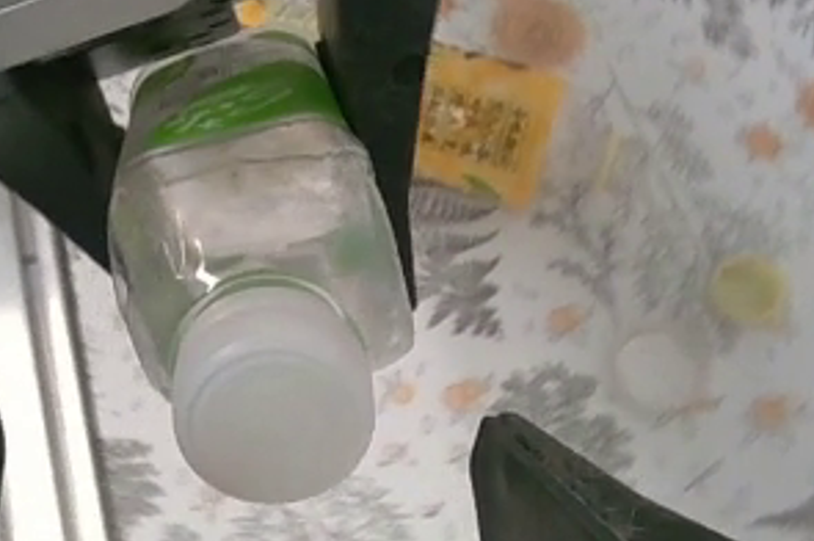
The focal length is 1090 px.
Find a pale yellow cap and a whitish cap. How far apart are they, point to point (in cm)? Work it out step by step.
Pale yellow cap: at (749, 291), depth ≈ 49.0 cm
Whitish cap: at (652, 368), depth ≈ 48.2 cm
Difference in the image plane ≈ 5.8 cm
Depth difference = 49.0 − 48.2 = 0.8 cm
Total distance = √(difference in the image plane² + depth difference²) = √(5.8² + 0.8²) = 5.9 cm
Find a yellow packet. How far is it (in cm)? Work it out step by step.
Pixel: (492, 120)
Opposite edges: (468, 191), (502, 58)
Apparent size = √((502 − 468)² + (191 − 58)²) = 137 px
Actual size ≈ 6.0 cm
Distance = focal length × actual size / apparent size = 1090 × 6.0 / 137 = 47.7 cm
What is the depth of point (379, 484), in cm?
47.6
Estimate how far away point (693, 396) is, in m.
0.476
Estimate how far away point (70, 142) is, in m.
0.221
